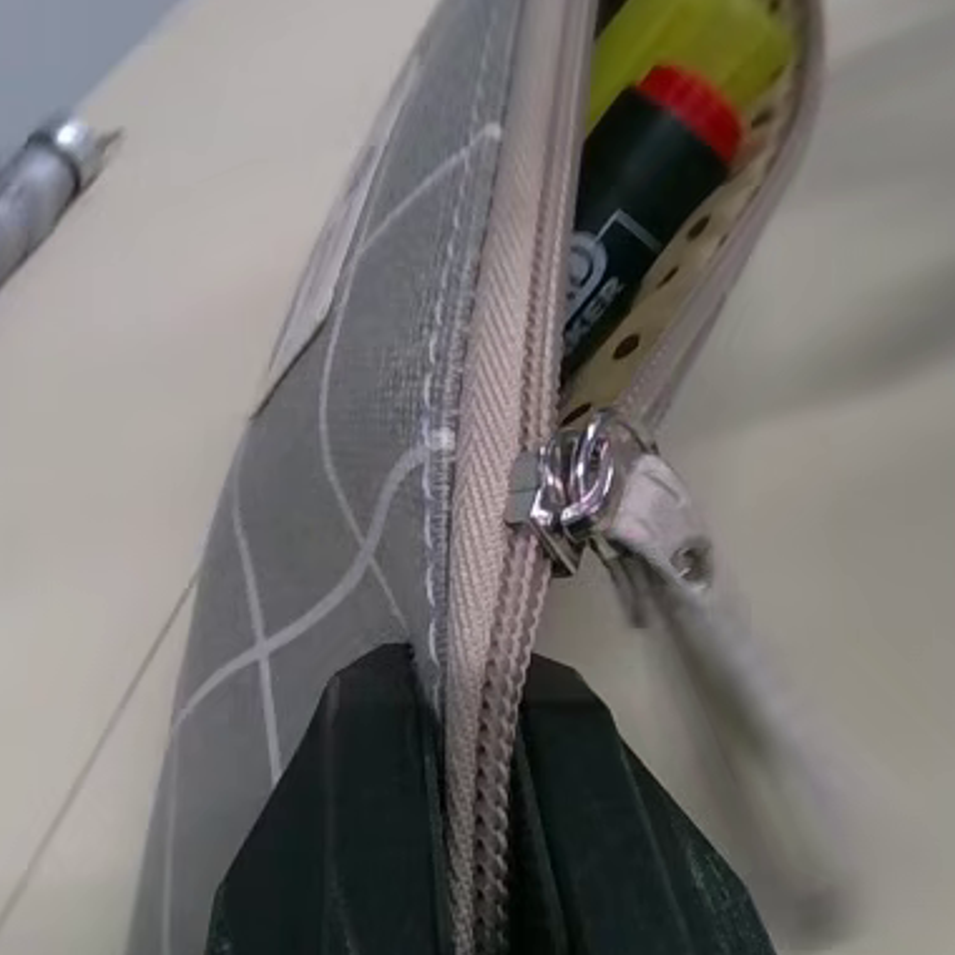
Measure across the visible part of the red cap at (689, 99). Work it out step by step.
Real size: about 1.7 cm
Edge pixels: (651, 68), (740, 141)
Size in pixels = sqrt((740 - 651)^2 + (141 - 68)^2) = 115 px
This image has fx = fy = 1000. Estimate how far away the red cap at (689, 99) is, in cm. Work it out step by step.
Distance from the camera = focal length * real size / size in pixels = 1000 * 1.7 / 115 = 14.8 cm
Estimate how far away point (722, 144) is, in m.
0.140
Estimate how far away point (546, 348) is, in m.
0.089
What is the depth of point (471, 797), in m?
0.071
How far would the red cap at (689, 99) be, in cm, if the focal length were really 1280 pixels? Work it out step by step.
Distance from the camera = focal length * real size / size in pixels = 1280 * 1.7 / 115 = 18.9 cm
